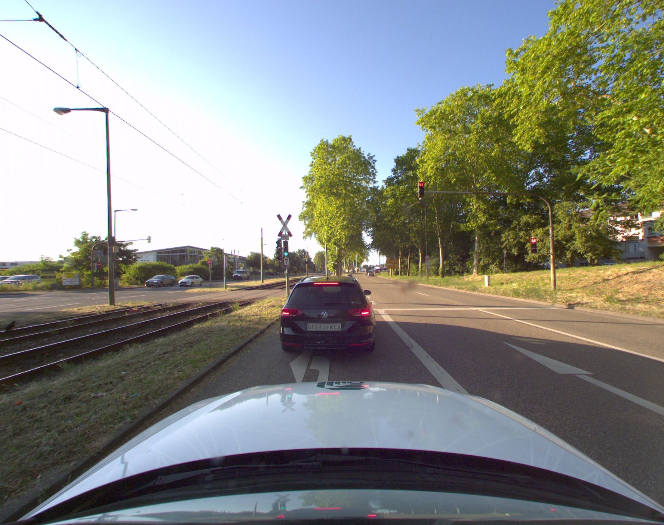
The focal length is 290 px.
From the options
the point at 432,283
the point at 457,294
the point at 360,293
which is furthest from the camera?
the point at 432,283

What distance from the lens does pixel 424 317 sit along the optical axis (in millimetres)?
9356

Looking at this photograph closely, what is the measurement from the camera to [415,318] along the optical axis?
9099 mm

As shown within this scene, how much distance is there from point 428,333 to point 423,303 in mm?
6729

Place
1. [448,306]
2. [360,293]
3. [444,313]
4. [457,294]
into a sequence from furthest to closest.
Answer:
[457,294], [448,306], [444,313], [360,293]

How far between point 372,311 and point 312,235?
6081cm

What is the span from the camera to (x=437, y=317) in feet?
30.8

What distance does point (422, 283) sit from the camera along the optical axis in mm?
33851

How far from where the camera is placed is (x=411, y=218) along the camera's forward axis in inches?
2211

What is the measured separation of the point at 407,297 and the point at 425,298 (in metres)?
1.07

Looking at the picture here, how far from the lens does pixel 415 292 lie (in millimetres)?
21012

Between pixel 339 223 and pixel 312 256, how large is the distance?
8090 mm

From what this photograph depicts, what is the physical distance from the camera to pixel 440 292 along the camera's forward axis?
67.9ft

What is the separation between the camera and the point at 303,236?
209 feet

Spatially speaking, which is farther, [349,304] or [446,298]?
[446,298]

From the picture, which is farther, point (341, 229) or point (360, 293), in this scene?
point (341, 229)

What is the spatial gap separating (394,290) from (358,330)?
18.8 metres

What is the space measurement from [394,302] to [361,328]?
9638 millimetres

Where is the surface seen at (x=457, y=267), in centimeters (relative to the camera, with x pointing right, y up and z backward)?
(2157, -90, -4989)

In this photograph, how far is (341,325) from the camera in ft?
15.8

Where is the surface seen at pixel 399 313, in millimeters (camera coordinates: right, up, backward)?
(2411, -1793, -10335)

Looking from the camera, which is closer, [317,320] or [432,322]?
[317,320]

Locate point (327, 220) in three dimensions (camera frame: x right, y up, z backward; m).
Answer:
(-0.58, 5.65, -40.59)
